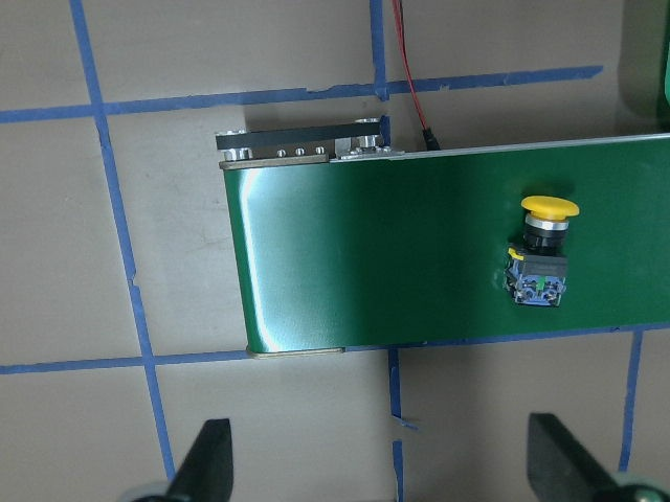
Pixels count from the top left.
In this image, which is closer: the point at (627, 87) or the point at (39, 415)?
Answer: The point at (627, 87) is closer to the camera.
The point at (192, 390): how much farther than the point at (201, 448), in centimeters? A rough figure will do.
Answer: Around 36 centimeters, I think.
Would you say the point at (111, 314) lies more than 60 centimeters from where the camera is?
Answer: nope
Please tell me the depth of the point at (410, 380) as seen from the camera. In centimeters, please. A rough figure will do.
Answer: 49 centimeters.
Next, the distance between the point at (38, 459) and the point at (192, 390). In centimeters, please. A rough figure will do.
Answer: They're about 19 centimeters apart.
How much is the distance from the point at (410, 380) to the point at (111, 314), in centimeters? A rough figure will do.
Answer: Approximately 30 centimeters.
Where along the depth axis is the point at (38, 459), counting from the camera, in centimeters? A rough figure will do.
Answer: It's 51 centimeters away.
Kindly provide the distance between the point at (627, 87) and the point at (201, 448). In centimeters, please. A rough figure will do.
Answer: Roughly 44 centimeters.
